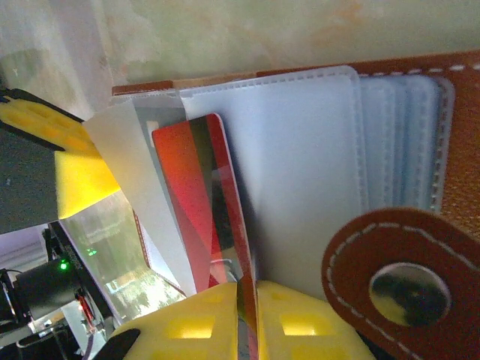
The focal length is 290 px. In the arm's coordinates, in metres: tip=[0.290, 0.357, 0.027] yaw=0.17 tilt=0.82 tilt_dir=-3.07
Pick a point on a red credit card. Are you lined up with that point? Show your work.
Red credit card: pixel (191, 195)
Where the gripper would land if lowered vertically: (252, 291)
Error right in the image ≈ -0.031 m
Error up in the image ≈ 0.026 m
Image right, in the arm's axes = (cos(yaw), sin(yaw)) = (cos(0.17), sin(0.17)) = (0.986, 0.169)
Image up, in the arm's axes = (-sin(yaw), cos(yaw)) = (-0.169, 0.986)
Move = error right × image right + error up × image up = -0.031 × (0.986, 0.169) + 0.026 × (-0.169, 0.986) = (-0.035, 0.020) m
Target = tip + move = (0.290, 0.357) + (-0.035, 0.020) = (0.255, 0.377) m
Distance to move = √((-0.035)² + 0.020²) = 0.040 m
Lined up (within 0.02 m)? 0.040 ≥ 0.02, so no
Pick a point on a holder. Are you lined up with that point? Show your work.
Holder: pixel (457, 82)
Where the gripper would land if lowered vertically: (252, 291)
Error right in the image ≈ 0.042 m
Error up in the image ≈ 0.065 m
Image right, in the arm's axes = (cos(yaw), sin(yaw)) = (cos(0.17), sin(0.17)) = (0.986, 0.169)
Image up, in the arm's axes = (-sin(yaw), cos(yaw)) = (-0.169, 0.986)
Move = error right × image right + error up × image up = 0.042 × (0.986, 0.169) + 0.065 × (-0.169, 0.986) = (0.030, 0.071) m
Target = tip + move = (0.290, 0.357) + (0.030, 0.071) = (0.320, 0.428) m
Distance to move = √(0.030² + 0.071²) = 0.077 m
Lined up (within 0.02 m)? 0.077 ≥ 0.02, so no
